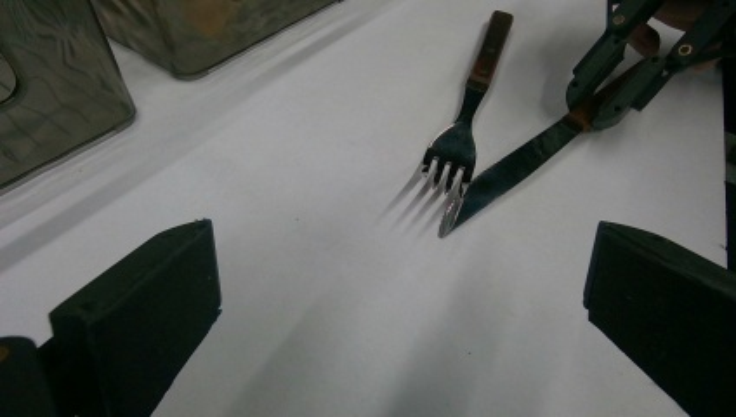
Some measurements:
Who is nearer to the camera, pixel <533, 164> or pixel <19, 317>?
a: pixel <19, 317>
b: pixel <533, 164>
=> a
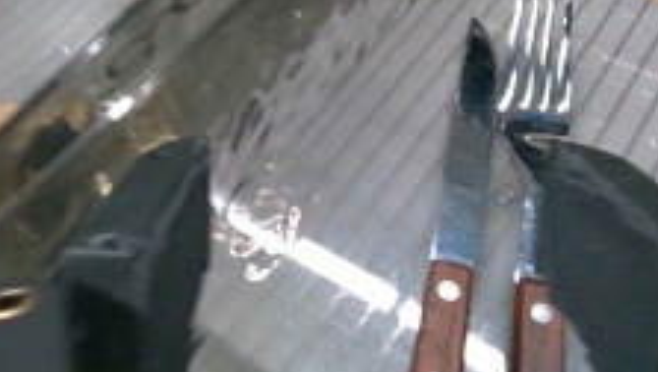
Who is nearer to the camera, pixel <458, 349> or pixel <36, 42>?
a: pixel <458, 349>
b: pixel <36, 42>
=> a
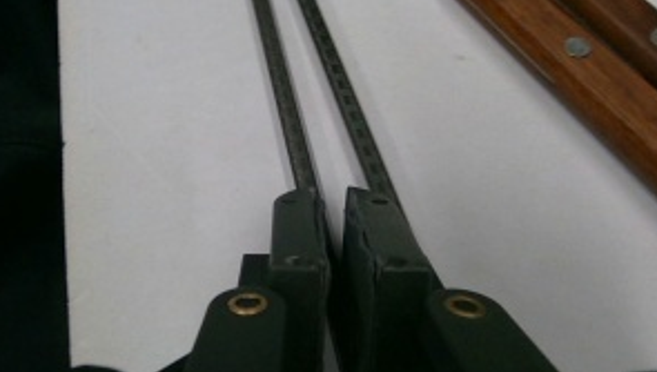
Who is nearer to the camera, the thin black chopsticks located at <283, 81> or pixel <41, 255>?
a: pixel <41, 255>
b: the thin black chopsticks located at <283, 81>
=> b
